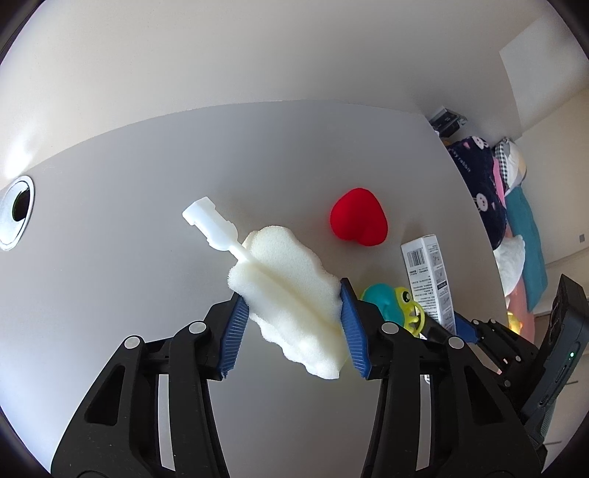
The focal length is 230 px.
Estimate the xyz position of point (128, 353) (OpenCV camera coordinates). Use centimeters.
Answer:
(-5.8, 4.1, 5.4)

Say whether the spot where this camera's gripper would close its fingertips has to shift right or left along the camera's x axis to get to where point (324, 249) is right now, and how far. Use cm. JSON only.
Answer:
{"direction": "right", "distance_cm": 2.1}

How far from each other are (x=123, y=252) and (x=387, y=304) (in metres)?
0.17

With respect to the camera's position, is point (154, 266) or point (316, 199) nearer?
point (154, 266)

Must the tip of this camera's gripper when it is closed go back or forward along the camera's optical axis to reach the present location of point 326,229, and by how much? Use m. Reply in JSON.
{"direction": "forward", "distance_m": 0.040}

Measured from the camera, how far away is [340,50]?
0.15m

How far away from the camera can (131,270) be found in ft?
0.36

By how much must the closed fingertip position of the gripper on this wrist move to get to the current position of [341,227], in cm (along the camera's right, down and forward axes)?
(3.2, -3.9, 2.5)

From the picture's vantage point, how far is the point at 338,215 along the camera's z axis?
15.6 centimetres

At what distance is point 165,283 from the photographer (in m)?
0.12

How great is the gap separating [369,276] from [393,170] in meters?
0.13

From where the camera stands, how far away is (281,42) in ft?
0.43

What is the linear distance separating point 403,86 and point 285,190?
0.24m

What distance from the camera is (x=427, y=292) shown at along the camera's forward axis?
167 millimetres

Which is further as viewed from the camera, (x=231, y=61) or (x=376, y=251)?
(x=376, y=251)

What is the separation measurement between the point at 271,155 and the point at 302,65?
9.2 centimetres

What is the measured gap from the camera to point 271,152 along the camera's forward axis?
0.17 metres

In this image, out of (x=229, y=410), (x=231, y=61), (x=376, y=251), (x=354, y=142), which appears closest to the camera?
(x=229, y=410)

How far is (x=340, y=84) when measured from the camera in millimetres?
204

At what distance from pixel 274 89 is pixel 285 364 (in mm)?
224

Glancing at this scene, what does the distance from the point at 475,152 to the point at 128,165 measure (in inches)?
26.05

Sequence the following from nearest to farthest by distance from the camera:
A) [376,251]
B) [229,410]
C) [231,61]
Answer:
[229,410] → [231,61] → [376,251]

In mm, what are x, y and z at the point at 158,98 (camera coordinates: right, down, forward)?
(-106, -104, 128)

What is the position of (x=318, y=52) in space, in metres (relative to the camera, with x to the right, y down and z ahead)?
(0.020, -0.158, 0.151)

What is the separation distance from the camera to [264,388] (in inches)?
4.63

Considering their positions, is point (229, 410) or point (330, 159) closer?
point (229, 410)

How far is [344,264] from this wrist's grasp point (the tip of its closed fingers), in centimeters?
5.4
